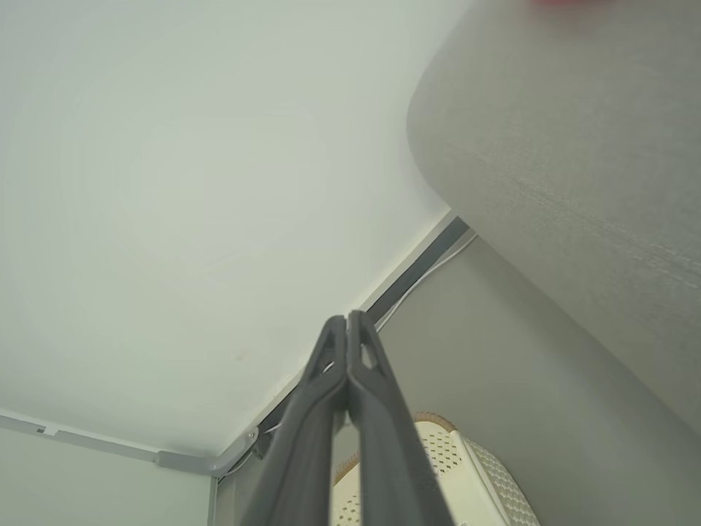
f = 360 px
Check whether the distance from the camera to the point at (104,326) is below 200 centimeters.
yes
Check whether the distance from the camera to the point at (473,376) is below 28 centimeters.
no
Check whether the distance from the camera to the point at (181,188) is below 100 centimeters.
yes
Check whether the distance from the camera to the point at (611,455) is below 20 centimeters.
no
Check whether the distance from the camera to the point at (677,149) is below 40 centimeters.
yes
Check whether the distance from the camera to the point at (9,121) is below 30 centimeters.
no
